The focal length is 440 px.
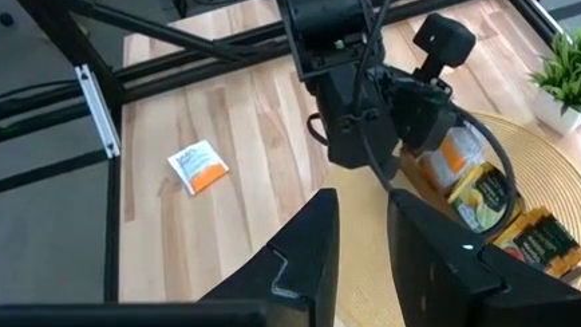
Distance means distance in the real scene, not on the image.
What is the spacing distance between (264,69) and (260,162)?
0.645ft

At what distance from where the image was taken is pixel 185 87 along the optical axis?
791 millimetres

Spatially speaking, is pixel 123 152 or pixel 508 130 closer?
pixel 508 130

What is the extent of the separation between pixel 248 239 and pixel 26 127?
0.48 metres

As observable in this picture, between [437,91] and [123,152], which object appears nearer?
[437,91]

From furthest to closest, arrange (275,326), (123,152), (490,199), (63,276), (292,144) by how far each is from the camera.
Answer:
(63,276), (123,152), (292,144), (490,199), (275,326)

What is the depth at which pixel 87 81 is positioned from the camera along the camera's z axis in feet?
2.36

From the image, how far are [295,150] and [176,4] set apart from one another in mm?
1368

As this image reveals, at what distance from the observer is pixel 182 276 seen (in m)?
0.60

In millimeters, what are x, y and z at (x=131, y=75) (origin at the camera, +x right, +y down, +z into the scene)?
(-288, -161, 814)

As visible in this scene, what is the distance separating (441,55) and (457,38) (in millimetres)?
23

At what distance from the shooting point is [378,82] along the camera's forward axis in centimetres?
42.4

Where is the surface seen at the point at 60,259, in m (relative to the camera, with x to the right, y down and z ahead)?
(-0.824, 0.343, 1.667)

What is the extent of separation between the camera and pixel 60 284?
63.36 inches

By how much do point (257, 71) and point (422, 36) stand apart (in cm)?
37.8

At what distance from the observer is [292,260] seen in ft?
0.23

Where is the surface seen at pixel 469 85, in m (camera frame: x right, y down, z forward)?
(0.284, -0.124, 0.663)

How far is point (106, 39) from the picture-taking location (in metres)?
0.93

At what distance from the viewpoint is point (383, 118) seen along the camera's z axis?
36.4 centimetres

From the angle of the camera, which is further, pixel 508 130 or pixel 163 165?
pixel 163 165

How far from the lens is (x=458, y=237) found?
0.08 m

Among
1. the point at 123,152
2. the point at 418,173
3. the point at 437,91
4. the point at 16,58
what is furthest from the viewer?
the point at 16,58

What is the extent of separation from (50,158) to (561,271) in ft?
6.58
